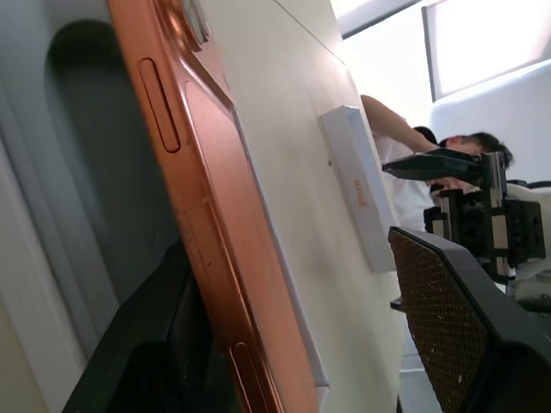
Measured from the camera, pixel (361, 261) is 13.8 inches away.
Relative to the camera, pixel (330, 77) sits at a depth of 18.1 inches.
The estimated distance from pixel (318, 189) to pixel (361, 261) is 4.3 inches.
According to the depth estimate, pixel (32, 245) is 2.9 inches from the camera.
